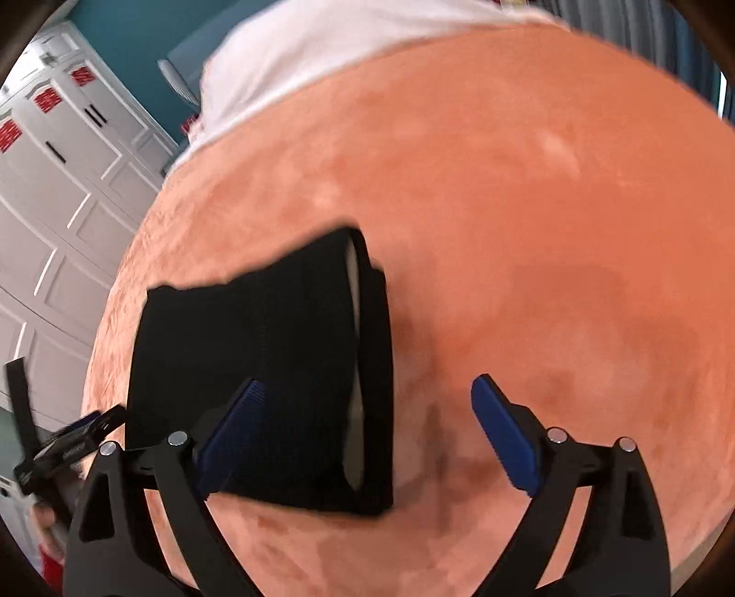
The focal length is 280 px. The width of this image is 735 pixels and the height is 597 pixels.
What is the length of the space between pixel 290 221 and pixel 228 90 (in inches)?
36.03

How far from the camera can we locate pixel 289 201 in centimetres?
32.5

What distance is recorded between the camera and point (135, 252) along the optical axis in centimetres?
58.2

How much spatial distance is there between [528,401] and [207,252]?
413 mm

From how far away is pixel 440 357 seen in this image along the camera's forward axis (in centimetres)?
17.1

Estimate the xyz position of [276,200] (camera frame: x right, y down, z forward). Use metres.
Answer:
(-0.114, -0.133, 0.340)

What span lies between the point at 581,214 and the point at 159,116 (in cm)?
235.7

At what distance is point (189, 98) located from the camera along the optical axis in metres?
1.100

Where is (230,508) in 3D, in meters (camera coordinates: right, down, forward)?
(-0.117, 0.182, 0.175)

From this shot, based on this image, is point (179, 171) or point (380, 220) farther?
point (179, 171)

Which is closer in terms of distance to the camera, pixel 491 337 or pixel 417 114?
pixel 491 337

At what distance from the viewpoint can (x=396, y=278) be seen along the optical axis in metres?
0.211

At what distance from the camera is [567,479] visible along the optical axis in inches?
1.81

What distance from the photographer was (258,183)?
392 mm

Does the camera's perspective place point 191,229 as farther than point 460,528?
Yes

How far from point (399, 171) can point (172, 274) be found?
0.387m

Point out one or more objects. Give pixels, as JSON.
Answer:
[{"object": "pale lining strip", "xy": [353, 447]}, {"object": "white sheet", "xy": [321, 50]}, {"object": "pants", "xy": [257, 358]}]

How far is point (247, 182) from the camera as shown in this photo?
41.8 cm
